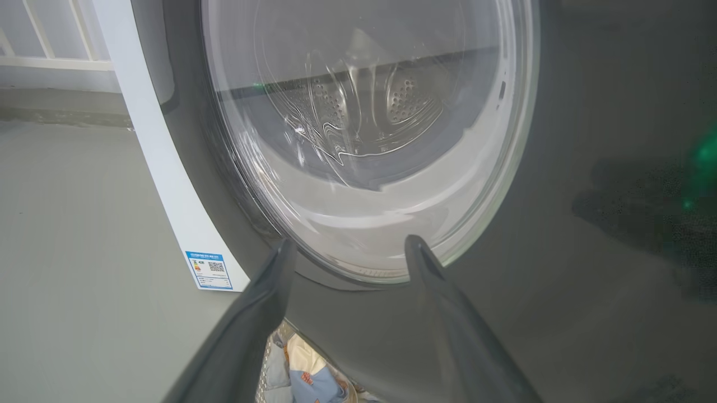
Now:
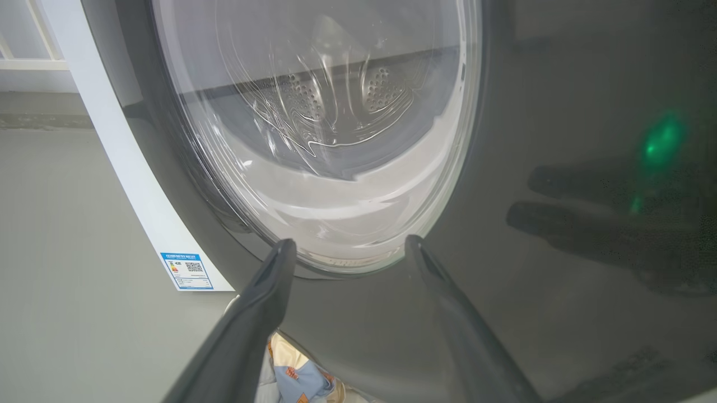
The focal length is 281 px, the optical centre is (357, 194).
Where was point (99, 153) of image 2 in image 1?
[129, 151]
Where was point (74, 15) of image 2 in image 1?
[124, 24]
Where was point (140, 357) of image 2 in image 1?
[160, 352]
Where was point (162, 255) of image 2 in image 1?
[187, 253]
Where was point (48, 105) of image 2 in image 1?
[84, 103]
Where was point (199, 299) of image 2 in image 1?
[219, 299]
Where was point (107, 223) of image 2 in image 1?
[134, 219]
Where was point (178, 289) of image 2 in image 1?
[199, 287]
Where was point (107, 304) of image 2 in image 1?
[131, 298]
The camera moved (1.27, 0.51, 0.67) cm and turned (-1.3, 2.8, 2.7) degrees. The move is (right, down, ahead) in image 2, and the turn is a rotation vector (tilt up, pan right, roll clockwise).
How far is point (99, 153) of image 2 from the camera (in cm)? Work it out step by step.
In image 1: (129, 151)
Lens distortion: too large to triangulate
Estimated depth ≈ 87.2 cm
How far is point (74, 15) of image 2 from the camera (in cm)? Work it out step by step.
In image 1: (124, 24)
Lens distortion: too large to triangulate
Estimated depth ≈ 25.9 cm
